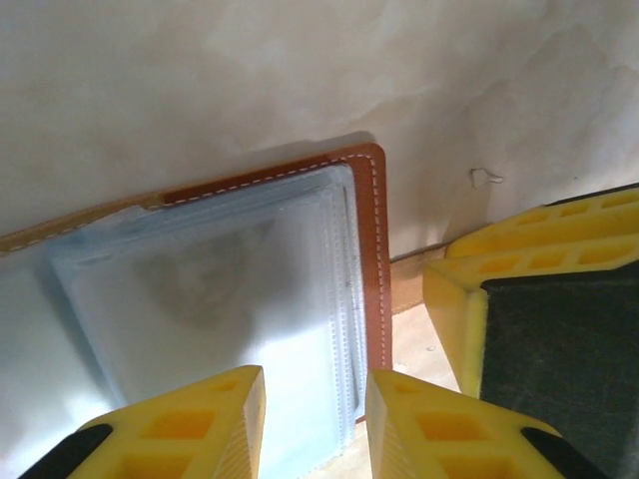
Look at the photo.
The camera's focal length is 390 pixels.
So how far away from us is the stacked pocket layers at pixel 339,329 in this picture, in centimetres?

11.6 cm

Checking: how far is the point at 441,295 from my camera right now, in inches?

4.4 in

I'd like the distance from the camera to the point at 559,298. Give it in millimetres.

77 mm

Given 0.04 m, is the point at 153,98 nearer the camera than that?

no

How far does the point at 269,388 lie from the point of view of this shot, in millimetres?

108 mm

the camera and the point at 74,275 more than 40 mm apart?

yes

